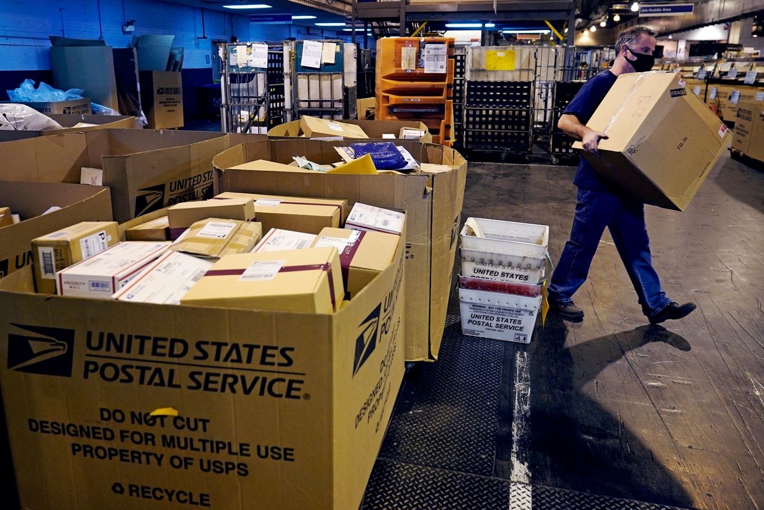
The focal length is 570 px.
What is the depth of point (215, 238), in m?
1.577
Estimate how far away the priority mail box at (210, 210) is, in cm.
173.2
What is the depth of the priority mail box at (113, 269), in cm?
125.5
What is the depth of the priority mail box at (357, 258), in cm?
154.5
